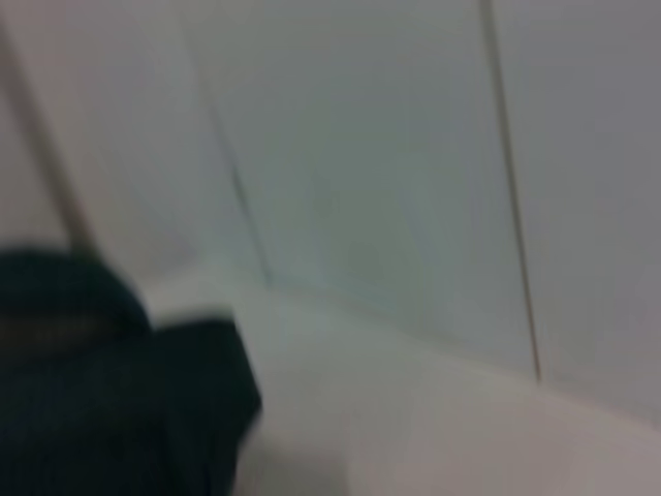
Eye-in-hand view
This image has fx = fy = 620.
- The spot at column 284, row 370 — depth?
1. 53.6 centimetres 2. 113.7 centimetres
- 1. 53.6 centimetres
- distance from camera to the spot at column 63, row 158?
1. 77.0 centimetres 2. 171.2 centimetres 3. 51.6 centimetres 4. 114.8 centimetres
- 4. 114.8 centimetres
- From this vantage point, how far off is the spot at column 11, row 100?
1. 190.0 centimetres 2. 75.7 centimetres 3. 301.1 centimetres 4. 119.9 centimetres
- 4. 119.9 centimetres
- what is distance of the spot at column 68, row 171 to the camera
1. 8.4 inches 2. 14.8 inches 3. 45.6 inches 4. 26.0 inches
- 3. 45.6 inches
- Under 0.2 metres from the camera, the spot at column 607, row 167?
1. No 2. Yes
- 1. No
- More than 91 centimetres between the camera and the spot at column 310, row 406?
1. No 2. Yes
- 1. No
